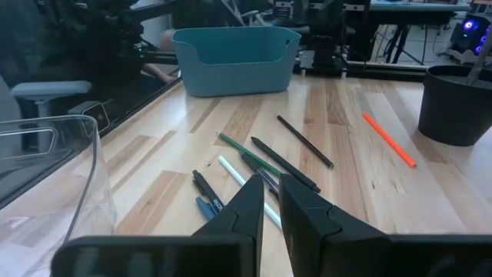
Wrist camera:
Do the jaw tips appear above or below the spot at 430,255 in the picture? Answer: above
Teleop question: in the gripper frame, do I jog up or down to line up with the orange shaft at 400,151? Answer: down
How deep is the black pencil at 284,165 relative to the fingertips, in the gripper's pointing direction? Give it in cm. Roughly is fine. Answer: 21 centimeters
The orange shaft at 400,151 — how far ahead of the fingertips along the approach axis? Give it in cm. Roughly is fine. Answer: 25 centimeters
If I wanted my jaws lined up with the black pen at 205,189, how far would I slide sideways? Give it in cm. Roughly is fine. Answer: left: 6 centimeters
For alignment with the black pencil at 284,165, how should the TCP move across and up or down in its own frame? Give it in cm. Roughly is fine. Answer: right: 4 centimeters, then down: 9 centimeters
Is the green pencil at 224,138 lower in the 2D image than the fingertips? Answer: no
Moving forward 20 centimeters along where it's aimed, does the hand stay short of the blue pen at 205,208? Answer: no
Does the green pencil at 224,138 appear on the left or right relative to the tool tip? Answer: left
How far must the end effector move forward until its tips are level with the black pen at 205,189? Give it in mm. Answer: 160 millimeters
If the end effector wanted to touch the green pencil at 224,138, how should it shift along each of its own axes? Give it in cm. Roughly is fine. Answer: left: 5 centimeters, then down: 8 centimeters, then forward: 28 centimeters
